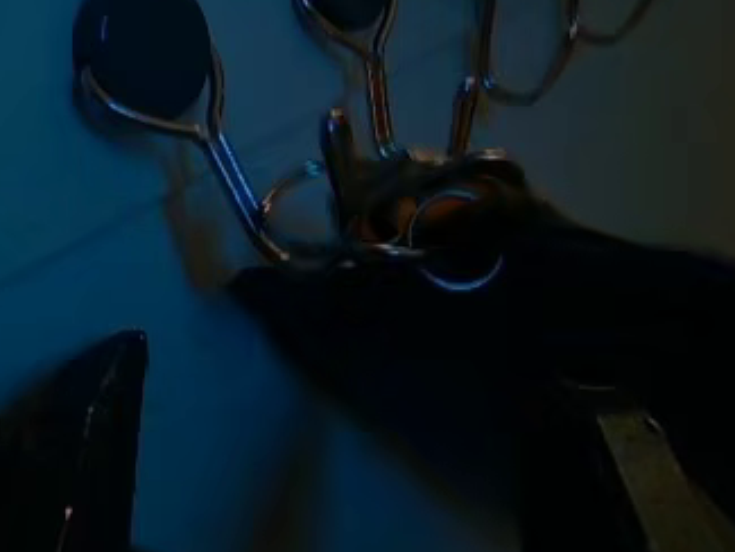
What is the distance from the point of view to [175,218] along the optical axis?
12.4cm

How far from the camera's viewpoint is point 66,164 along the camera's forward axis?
10.6 centimetres

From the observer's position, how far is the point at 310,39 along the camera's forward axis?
143mm

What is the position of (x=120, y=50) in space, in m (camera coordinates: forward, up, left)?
(0.108, 0.028, 0.030)

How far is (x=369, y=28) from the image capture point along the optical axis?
170 millimetres

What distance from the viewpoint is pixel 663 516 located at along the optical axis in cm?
8.0

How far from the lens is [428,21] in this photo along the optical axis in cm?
17.3

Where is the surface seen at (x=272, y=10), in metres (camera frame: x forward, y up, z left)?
(0.133, 0.039, 0.014)

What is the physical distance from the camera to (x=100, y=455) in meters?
0.083

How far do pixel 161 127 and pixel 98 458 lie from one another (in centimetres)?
6.1

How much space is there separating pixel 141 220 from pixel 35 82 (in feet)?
0.088

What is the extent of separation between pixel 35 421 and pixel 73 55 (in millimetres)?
44

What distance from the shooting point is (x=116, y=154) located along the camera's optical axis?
0.370ft

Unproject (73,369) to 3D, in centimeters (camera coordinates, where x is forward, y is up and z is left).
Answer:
(9.1, -1.0, 3.0)

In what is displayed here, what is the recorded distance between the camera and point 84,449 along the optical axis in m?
0.082
